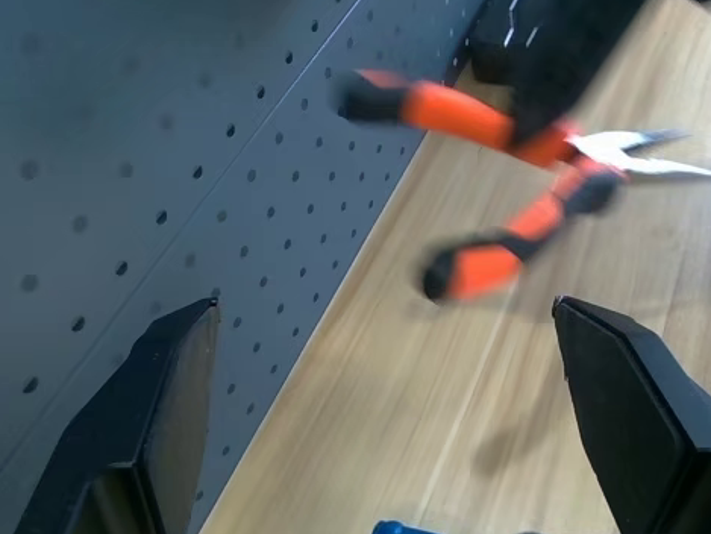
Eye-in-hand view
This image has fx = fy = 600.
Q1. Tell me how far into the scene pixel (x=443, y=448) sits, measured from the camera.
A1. I'd estimate 29.4 cm.

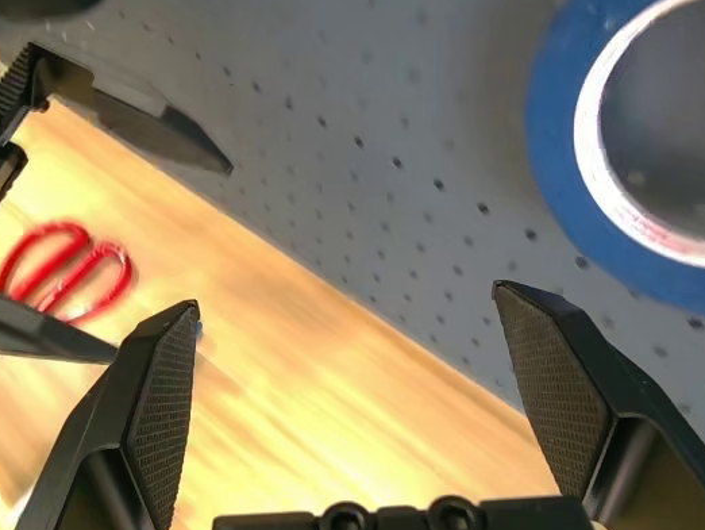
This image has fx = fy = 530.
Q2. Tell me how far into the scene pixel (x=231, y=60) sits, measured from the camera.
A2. I'd estimate 33.8 cm.

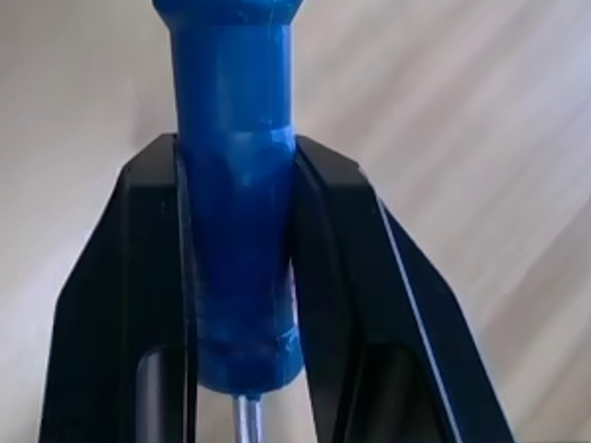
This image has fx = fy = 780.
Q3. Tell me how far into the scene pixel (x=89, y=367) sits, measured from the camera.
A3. I'd estimate 8.2 cm.

